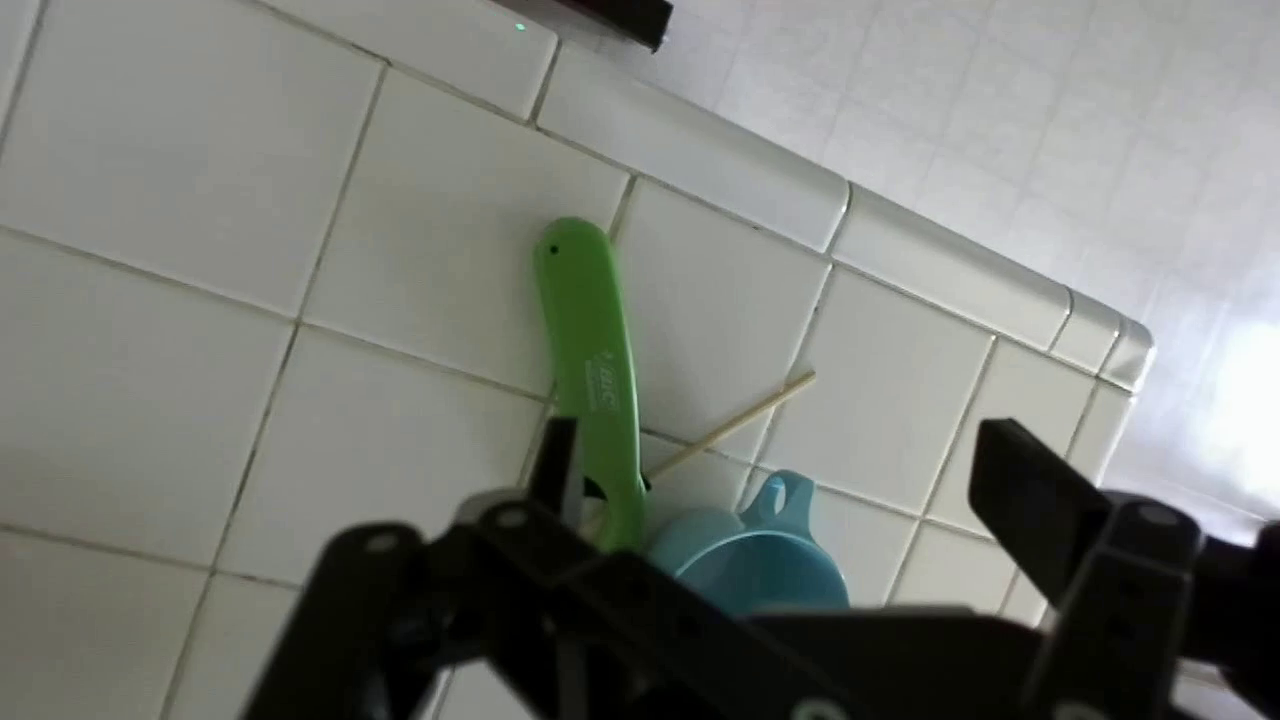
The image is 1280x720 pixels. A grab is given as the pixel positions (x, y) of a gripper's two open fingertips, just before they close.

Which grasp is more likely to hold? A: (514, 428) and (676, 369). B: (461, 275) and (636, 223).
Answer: A

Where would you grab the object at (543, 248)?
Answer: [[532, 392], [648, 367]]

